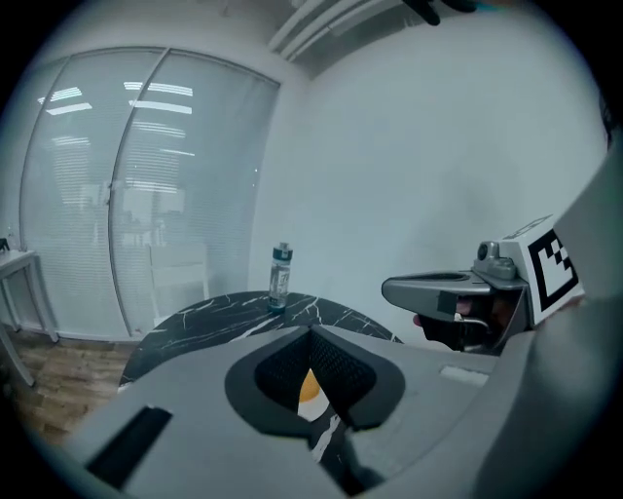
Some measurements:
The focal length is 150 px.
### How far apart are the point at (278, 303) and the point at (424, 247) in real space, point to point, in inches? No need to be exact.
Around 24 in

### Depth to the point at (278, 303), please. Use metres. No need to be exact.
Around 0.53 m

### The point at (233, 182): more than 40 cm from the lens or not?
Yes

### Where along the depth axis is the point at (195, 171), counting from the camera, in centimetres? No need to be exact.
Around 81 cm

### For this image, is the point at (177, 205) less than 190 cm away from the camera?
Yes

